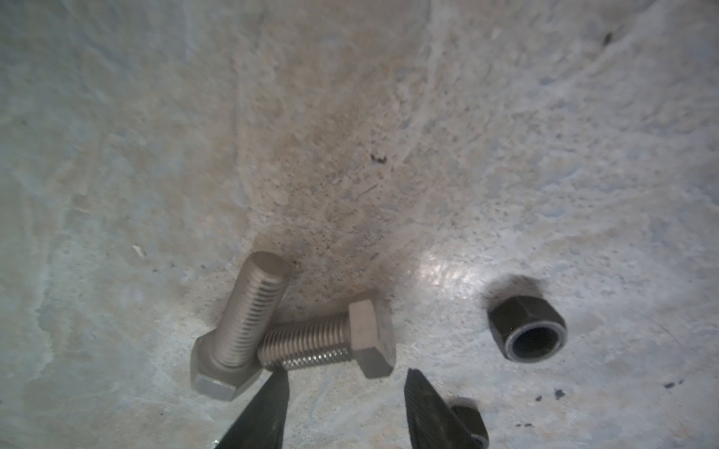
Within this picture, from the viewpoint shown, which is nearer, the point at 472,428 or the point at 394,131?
the point at 394,131

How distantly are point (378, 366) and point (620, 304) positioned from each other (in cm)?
9.3

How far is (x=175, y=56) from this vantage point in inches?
2.51

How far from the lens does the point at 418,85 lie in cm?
6.5

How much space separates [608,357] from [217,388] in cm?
15.7

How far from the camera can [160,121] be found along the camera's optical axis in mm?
71

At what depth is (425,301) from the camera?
0.316 feet

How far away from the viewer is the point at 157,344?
0.113 m

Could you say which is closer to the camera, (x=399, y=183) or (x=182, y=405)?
(x=399, y=183)

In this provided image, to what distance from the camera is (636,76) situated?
0.203 ft

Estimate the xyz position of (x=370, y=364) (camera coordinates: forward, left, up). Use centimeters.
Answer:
(8.7, -0.8, -4.1)

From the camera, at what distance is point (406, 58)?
6.2cm

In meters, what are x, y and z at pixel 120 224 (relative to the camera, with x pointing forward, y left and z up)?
(0.086, 0.078, 0.005)

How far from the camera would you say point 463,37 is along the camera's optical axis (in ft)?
0.196

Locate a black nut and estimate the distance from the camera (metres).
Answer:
(473, 422), 0.119 metres

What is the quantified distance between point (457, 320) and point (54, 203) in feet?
0.486

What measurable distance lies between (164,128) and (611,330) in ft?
0.561

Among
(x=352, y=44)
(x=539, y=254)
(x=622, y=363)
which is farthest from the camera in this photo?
(x=622, y=363)
